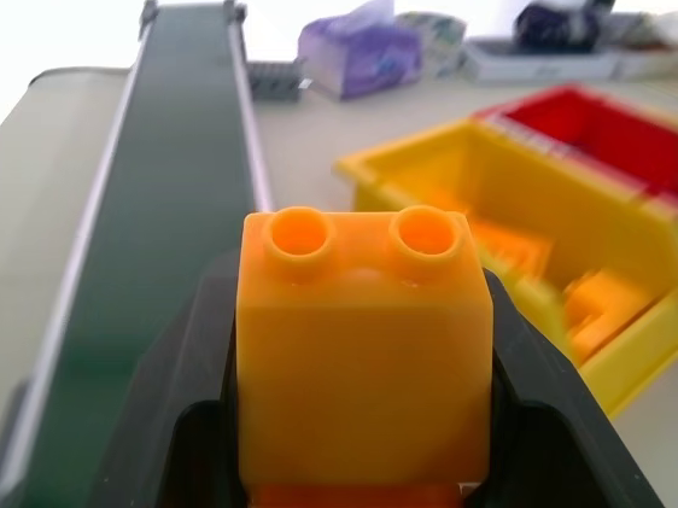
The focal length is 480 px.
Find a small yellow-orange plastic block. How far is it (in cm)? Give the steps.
Location: (366, 308)
Edge pixels: (363, 213), (366, 486)
Size in pixels = √((366 - 363)² + (486 - 213)²) = 273 px
True size ≈ 3.7 cm
Depth = focal length × true size / size in pixels = 480 × 3.7 / 273 = 6.5 cm
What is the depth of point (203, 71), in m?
0.407
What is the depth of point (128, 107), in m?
0.345
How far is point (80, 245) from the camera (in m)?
0.221
